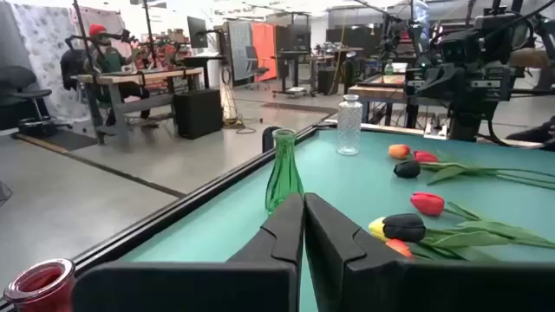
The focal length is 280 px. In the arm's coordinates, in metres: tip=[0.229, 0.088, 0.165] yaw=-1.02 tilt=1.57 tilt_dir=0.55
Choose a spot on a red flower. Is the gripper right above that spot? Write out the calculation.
Red flower: at (428, 203)
Spot straight below the gripper: below the picture
Gap right in the picture ≈ 0.202 m
Gap up in the picture ≈ 0.266 m
Picture right, in the arm's axes = (cos(yaw), sin(yaw)) = (cos(-1.02), sin(-1.02)) = (0.523, -0.852)
Picture up, in the arm's axes = (-sin(yaw), cos(yaw)) = (0.852, 0.523)
Move = gap right × picture right + gap up × picture up = 0.202 × (0.523, -0.852) + 0.266 × (0.852, 0.523) = (0.332, -0.033) m
Goal = tip + move = (0.229, 0.088) + (0.332, -0.033) = (0.561, 0.055) m
Length of the move = √(0.332² + (-0.033)²) = 0.334 m
Lined up (within 0.02 m)? 0.334 ≥ 0.02, so no
